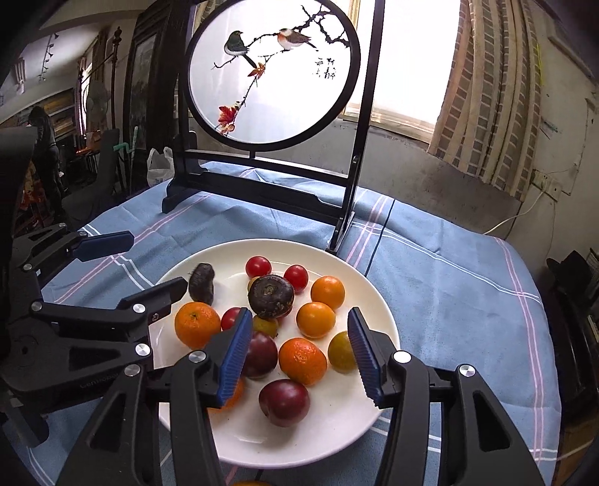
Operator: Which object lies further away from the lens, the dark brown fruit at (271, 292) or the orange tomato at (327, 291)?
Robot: The orange tomato is the farther one.
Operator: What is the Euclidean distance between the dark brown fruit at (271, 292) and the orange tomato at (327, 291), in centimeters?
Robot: Close to 6.4 cm.
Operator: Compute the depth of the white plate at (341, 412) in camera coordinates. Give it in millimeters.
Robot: It's about 158 mm away.
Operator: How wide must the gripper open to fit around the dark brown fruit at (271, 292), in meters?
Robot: About 0.041 m across.
